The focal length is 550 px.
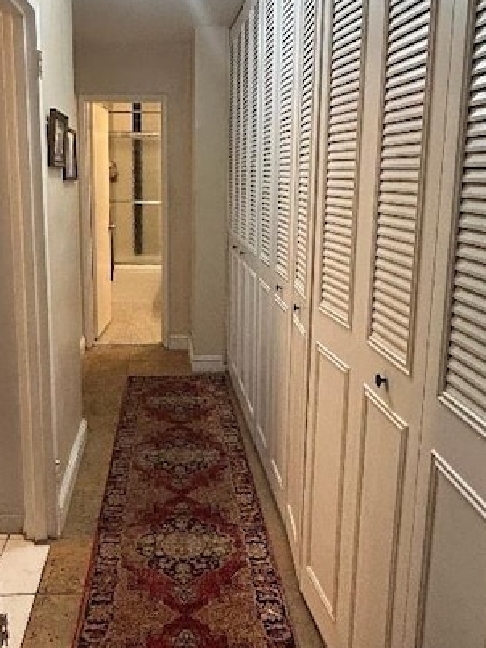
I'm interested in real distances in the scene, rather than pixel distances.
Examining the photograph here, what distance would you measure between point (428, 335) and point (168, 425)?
2.30 meters

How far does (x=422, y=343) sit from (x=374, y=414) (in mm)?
308

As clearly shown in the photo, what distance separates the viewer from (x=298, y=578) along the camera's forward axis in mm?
2041

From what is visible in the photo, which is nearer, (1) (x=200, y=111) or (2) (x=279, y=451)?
(2) (x=279, y=451)

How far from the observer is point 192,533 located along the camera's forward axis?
2299 mm

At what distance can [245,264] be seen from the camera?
320 cm

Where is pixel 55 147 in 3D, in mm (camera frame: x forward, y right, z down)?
(2059, -769, -729)

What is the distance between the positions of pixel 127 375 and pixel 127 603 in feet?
6.88

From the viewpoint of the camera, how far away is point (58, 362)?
2285 millimetres

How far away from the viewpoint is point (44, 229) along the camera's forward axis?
192 cm

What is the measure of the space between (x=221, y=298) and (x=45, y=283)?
214 cm

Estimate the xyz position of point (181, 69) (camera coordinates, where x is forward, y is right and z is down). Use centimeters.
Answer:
(387, -48, -194)

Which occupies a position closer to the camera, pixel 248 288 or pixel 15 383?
pixel 15 383

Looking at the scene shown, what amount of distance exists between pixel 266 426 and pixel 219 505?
43cm

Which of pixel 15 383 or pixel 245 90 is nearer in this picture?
pixel 15 383

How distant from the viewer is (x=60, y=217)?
2301 millimetres

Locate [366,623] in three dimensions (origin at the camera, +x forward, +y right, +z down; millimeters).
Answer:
(1486, 275, 701)

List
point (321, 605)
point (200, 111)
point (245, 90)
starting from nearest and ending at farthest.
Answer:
1. point (321, 605)
2. point (245, 90)
3. point (200, 111)

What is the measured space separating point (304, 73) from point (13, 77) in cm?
101

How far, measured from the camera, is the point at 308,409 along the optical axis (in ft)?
6.23

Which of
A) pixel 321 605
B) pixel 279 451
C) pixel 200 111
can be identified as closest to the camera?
pixel 321 605

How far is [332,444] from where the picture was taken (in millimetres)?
1685

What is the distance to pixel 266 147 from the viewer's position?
8.03 feet
